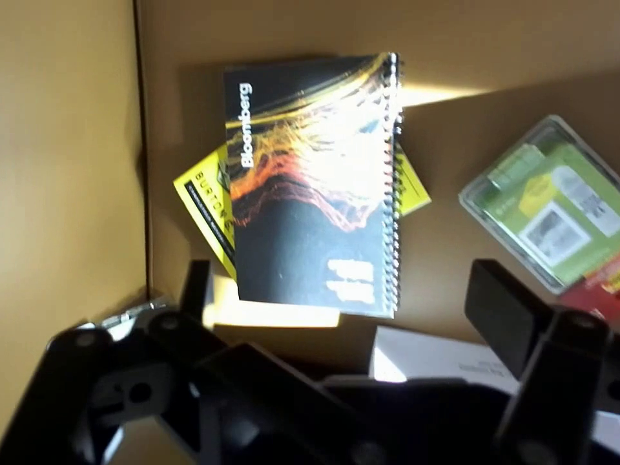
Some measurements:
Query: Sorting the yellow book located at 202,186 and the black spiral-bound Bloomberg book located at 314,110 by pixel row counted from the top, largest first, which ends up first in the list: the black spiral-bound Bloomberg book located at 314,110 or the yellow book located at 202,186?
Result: the yellow book
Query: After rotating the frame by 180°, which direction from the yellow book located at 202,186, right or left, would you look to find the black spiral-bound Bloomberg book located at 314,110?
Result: left
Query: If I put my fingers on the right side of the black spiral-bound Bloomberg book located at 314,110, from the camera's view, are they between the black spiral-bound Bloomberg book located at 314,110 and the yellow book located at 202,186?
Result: no
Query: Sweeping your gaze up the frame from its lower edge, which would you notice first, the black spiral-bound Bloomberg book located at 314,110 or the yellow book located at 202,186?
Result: the yellow book
